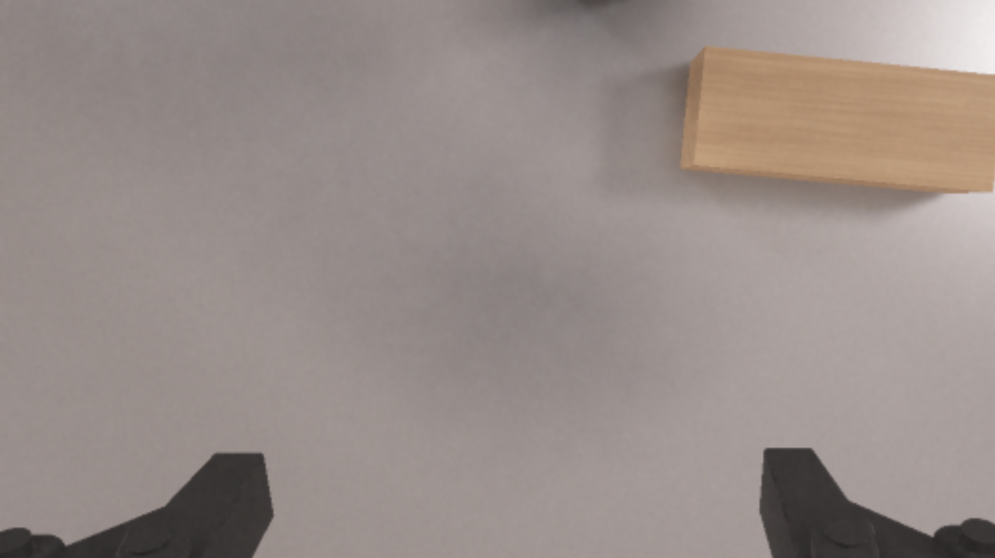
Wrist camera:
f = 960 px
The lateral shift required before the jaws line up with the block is seven centimetres to the right.
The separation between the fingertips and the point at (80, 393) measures sixteen centimetres.
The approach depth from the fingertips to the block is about ten centimetres.
